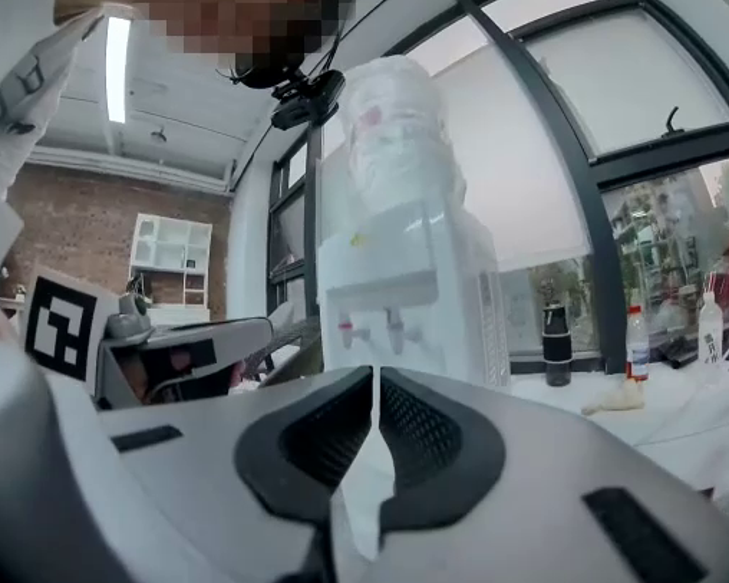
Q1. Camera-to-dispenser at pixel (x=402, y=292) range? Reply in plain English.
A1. Around 0.324 m.

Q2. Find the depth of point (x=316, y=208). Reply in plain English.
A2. Estimated at 1.703 m.

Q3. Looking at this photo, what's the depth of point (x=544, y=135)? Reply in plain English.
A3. Close to 0.553 m.

